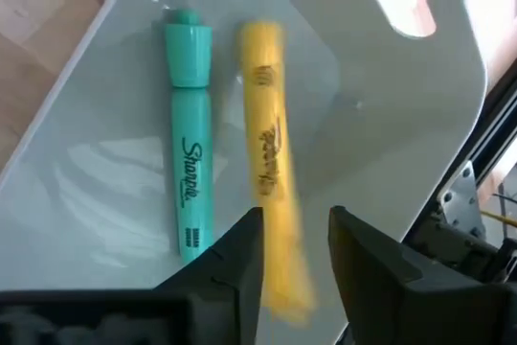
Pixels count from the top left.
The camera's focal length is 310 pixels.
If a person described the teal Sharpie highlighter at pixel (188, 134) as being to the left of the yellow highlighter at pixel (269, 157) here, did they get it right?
yes
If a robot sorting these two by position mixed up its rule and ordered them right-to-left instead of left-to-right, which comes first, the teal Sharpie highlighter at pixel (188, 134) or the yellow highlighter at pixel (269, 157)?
the yellow highlighter
